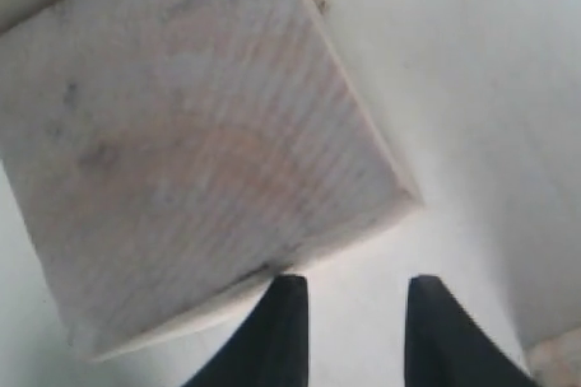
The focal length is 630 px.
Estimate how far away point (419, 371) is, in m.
0.102
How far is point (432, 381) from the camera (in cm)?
9.2
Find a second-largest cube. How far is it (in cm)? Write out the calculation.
Position in the image: (193, 148)
Edge pixels: (20, 211), (333, 50)
Apparent span = sqrt((333 - 20)^2 + (211 - 50)^2) = 352 px
Actual span: about 6.0 cm
Distance = focal length * actual span / apparent span = 630 * 6.0 / 352 = 10.7 cm
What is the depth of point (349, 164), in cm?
9.7
